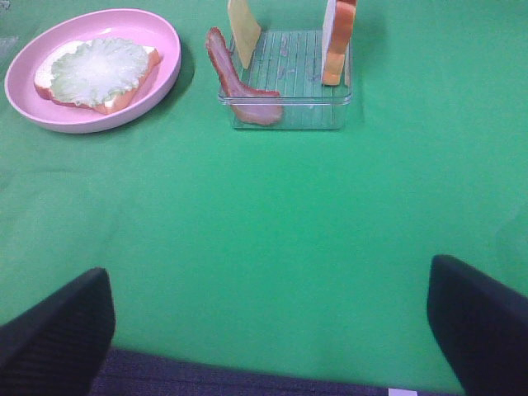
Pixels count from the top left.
Input: If we only count the gripper's forward direction, how far is the lettuce @ (99, 68) from the fingertips, in millimetres?
Output: 403
Input: Is the lettuce @ (99, 68) to the gripper's left or to its right?
Output: left
Input: How far do you have to raise or lower the gripper, in its own frame, to point straight at the lettuce @ (99, 68), in millimetres?
Output: up 25
